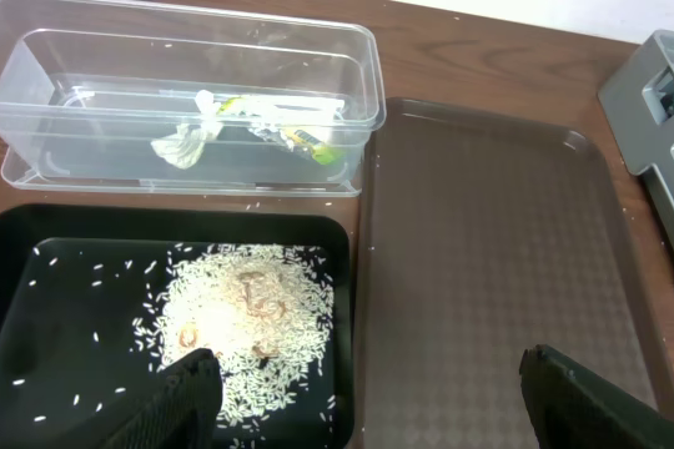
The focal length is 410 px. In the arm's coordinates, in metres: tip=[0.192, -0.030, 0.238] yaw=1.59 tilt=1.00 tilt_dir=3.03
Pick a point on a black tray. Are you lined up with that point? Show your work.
Black tray: at (54, 228)
Going straight down, the gripper lands at: (299, 433)
Gap right in the picture: about -0.216 m
Gap up in the picture: about 0.146 m
Picture right, in the arm's axes = (cos(yaw), sin(yaw)) = (cos(1.59), sin(1.59)) = (-0.019, 1.000)
Picture up, in the arm's axes = (-sin(yaw), cos(yaw)) = (-1.000, -0.019)
Move = gap right * picture right + gap up * picture up = -0.216 * (-0.019, 1.000) + 0.146 * (-1.000, -0.019) = (-0.142, -0.219) m
Target = tip + move = (0.192, -0.030) + (-0.142, -0.219) = (0.050, -0.249) m
Length of the move = sqrt((-0.142)^2 + (-0.219)^2) = 0.261 m
Lined up (within 0.02 m)? 0.261 >= 0.02, so no
